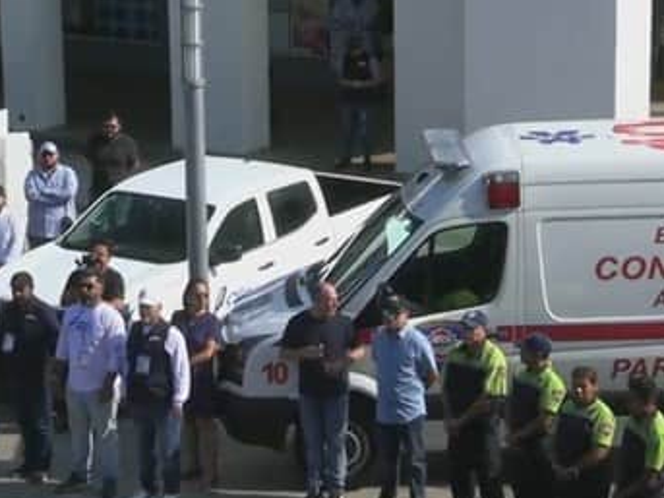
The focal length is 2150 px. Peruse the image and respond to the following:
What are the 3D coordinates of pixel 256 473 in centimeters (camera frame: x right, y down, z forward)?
(-54, 161, 1533)

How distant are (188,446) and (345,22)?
14.8 m

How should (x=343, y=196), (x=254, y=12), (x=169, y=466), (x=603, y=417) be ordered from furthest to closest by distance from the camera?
1. (x=254, y=12)
2. (x=343, y=196)
3. (x=169, y=466)
4. (x=603, y=417)

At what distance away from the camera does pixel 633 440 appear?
11.9m

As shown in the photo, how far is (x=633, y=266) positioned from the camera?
1428 centimetres

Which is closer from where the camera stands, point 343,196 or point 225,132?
point 343,196

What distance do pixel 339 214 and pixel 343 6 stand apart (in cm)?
1151

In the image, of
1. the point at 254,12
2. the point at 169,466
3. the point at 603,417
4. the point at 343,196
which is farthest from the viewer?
the point at 254,12

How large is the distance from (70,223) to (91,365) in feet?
15.2

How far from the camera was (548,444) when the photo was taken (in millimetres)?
12847

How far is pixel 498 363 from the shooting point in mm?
13400

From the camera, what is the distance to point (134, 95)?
1190 inches

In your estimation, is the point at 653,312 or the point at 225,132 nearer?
the point at 653,312

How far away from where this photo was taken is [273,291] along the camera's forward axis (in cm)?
1566

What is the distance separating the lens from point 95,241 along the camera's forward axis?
17.7m

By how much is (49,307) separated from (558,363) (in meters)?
3.75

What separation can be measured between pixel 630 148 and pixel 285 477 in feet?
11.0

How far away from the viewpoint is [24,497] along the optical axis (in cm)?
1486

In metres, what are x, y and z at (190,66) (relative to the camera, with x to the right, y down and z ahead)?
(-1.02, -1.31, 15.49)

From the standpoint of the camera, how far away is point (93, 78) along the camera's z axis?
3185cm

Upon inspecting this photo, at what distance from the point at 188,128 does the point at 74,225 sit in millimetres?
2791

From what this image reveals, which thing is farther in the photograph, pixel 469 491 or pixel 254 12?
pixel 254 12

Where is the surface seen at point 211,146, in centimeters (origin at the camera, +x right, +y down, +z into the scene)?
(-142, -122, 2549)
